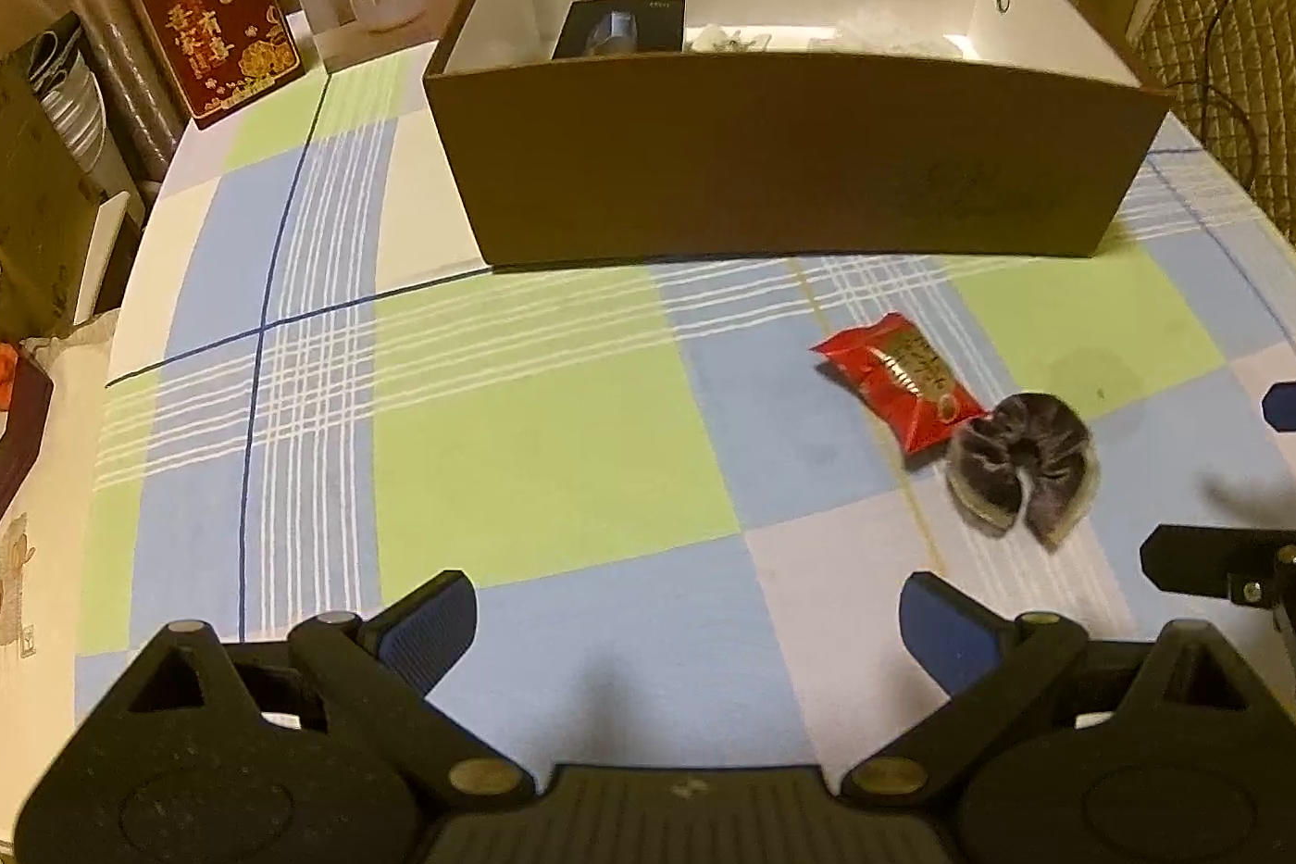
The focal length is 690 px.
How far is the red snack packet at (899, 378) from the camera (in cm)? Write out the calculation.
True size ≈ 3.7 cm
Opposite edges: (868, 406), (933, 349)
Size in the image = √((933 - 868)² + (406 - 349)²) = 86 px
Depth = focal length · true size / size in the image = 690 · 3.7 / 86 = 29.7 cm
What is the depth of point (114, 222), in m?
0.937
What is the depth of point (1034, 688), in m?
0.070
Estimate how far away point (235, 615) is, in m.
0.249
